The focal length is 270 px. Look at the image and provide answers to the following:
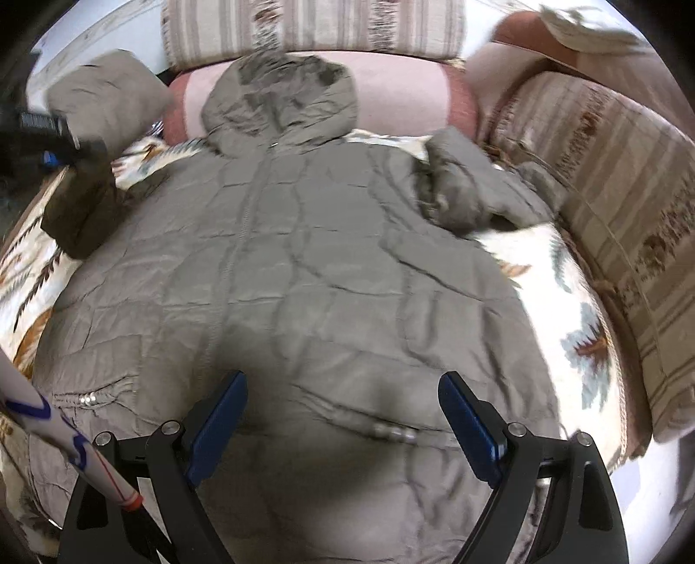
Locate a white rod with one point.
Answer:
(65, 438)

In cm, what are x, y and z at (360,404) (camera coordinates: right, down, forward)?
(1.0, 6.5, 15.6)

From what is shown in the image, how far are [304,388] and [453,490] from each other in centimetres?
12.3

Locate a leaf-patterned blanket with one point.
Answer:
(574, 312)

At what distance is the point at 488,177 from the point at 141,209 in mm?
457

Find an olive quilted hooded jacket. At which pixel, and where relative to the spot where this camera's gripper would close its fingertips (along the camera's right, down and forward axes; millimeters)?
[330,277], offset (-12, -55, 90)

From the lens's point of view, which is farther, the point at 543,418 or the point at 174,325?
the point at 174,325

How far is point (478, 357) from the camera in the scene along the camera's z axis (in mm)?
183

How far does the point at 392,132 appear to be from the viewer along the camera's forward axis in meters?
0.534

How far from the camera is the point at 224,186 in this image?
31.2 centimetres

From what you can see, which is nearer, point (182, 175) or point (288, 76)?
point (182, 175)

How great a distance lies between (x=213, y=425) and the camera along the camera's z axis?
7.3 cm

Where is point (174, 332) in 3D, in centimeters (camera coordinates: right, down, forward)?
(-13.6, 2.6, 18.2)

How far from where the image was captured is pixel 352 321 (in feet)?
0.632

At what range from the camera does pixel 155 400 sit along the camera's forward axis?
14.6 cm

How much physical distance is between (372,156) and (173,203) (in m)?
0.300

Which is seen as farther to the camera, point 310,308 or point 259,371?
point 310,308

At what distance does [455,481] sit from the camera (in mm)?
135

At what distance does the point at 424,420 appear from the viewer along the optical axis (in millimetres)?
156

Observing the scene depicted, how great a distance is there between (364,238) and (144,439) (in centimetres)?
25.4
